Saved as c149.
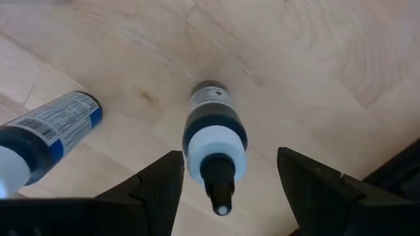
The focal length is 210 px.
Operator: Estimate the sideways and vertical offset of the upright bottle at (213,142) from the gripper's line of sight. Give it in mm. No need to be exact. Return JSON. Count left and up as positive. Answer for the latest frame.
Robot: {"left_mm": 9, "up_mm": 15}
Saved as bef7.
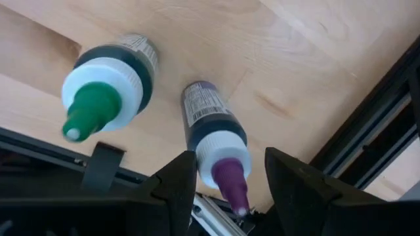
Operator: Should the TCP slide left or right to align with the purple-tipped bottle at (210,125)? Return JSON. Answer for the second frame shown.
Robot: {"result": "left"}
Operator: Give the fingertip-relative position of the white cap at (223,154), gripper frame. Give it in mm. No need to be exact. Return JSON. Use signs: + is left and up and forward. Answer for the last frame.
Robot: {"left_mm": 5, "up_mm": 9, "forward_mm": -15}
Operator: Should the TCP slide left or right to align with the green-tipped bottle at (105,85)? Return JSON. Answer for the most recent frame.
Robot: {"result": "left"}
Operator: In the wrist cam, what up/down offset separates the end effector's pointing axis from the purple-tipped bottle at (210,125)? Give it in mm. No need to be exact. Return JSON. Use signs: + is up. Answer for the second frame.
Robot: {"up_mm": 16}
